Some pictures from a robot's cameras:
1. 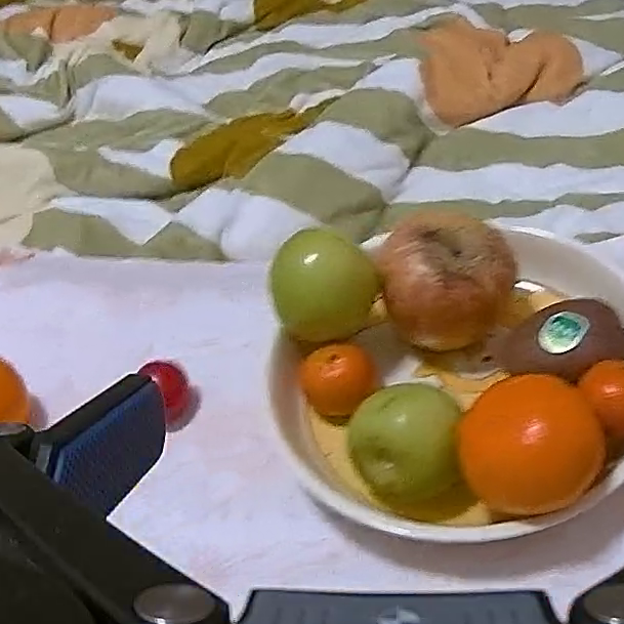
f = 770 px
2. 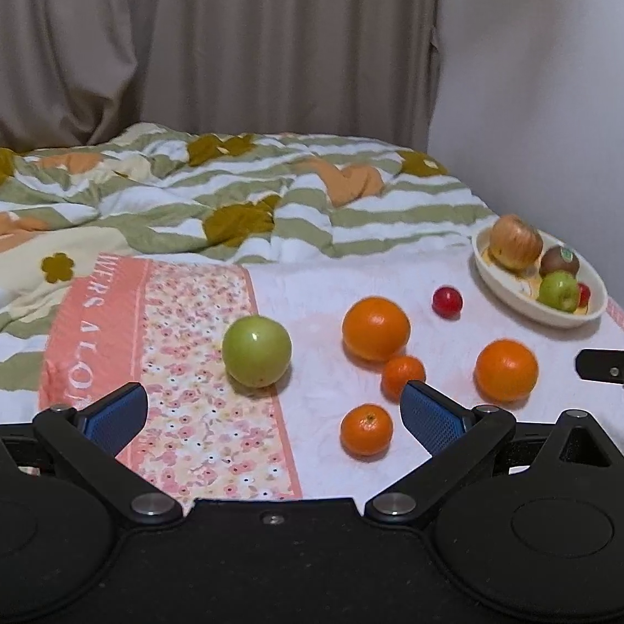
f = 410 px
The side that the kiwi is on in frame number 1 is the right.
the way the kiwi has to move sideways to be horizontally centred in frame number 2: left.
